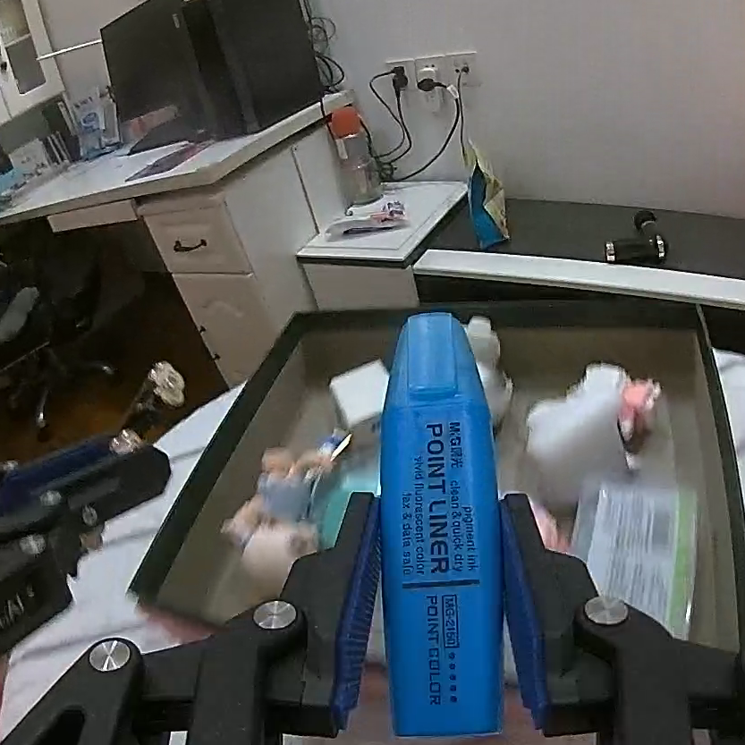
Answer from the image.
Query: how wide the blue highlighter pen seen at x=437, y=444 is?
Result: Close to 0.023 meters.
